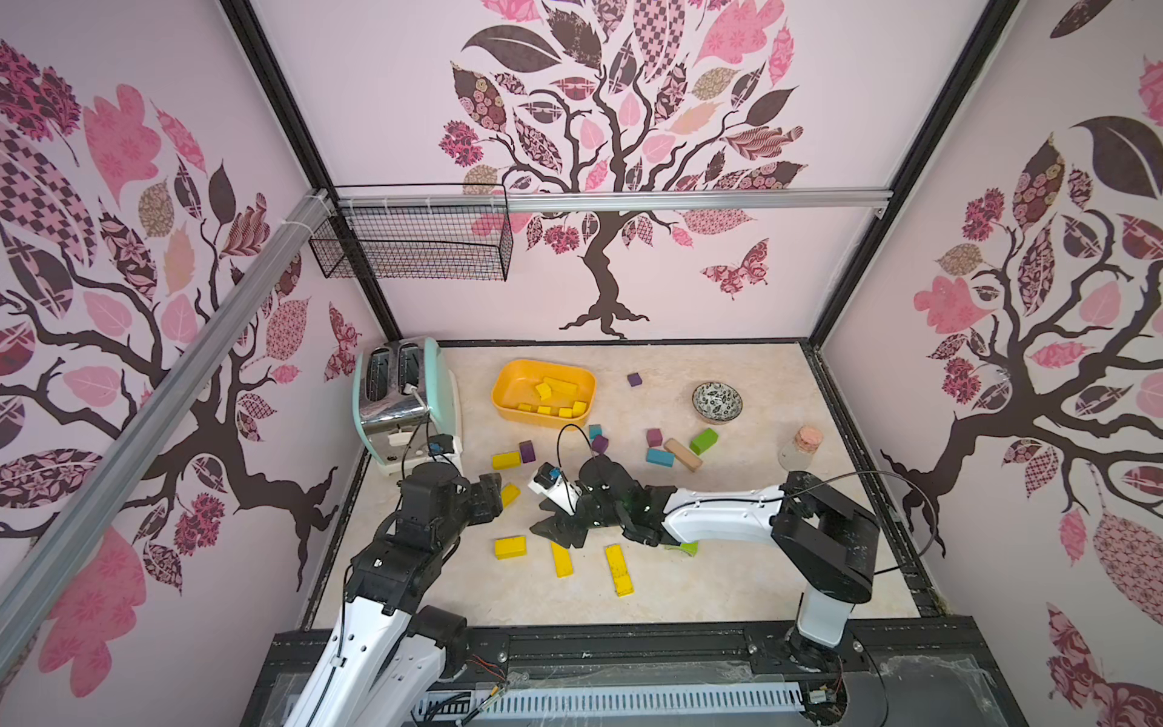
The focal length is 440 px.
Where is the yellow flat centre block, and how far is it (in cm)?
(560, 389), 111.6 cm
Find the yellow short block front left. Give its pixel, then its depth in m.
(510, 547), 0.855 m
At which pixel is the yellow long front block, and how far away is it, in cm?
(615, 552), 85.9 cm
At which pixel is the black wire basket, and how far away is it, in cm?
(411, 245), 123.6 cm
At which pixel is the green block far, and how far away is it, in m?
(707, 440), 1.026 m
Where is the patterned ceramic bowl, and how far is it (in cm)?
(714, 401), 108.9 cm
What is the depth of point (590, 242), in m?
1.056
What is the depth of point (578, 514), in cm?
73.0
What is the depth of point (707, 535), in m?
0.588
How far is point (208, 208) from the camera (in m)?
0.650
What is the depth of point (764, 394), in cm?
113.1
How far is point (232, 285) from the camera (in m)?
0.691
